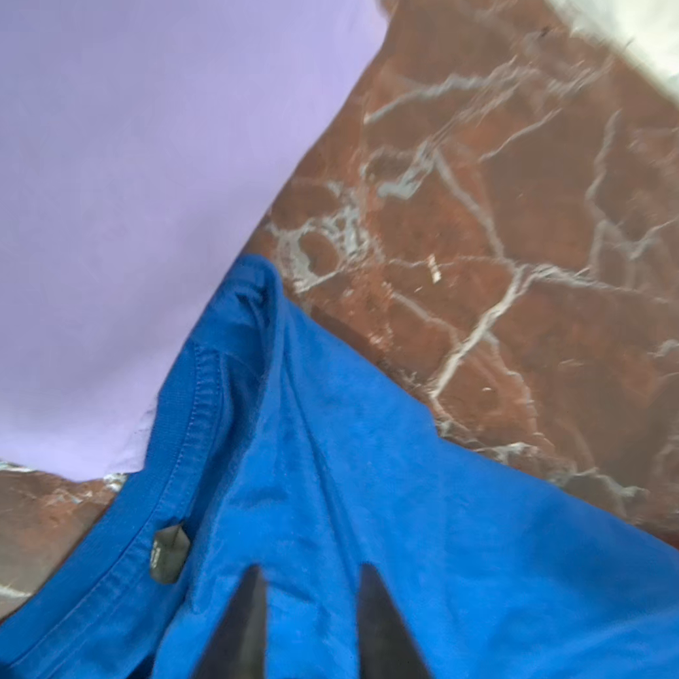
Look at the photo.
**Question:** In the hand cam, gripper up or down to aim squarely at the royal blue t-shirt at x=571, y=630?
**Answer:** down

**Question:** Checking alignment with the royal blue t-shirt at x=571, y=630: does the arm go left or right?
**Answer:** right

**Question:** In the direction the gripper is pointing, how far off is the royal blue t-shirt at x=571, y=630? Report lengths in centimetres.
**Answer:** 7.7

